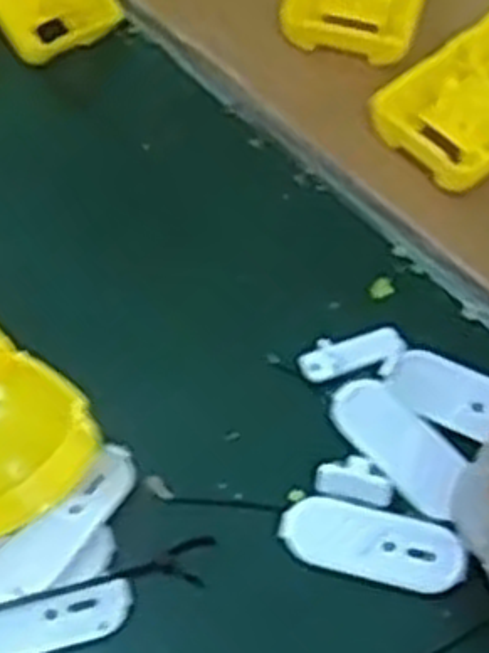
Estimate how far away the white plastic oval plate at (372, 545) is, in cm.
34.1
